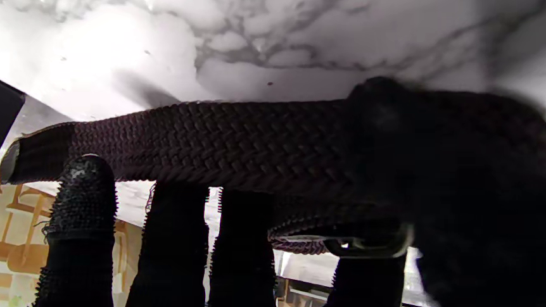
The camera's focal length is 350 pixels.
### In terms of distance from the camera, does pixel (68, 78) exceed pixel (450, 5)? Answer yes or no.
yes

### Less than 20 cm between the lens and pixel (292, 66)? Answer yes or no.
yes

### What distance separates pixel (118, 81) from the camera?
around 12.5 cm

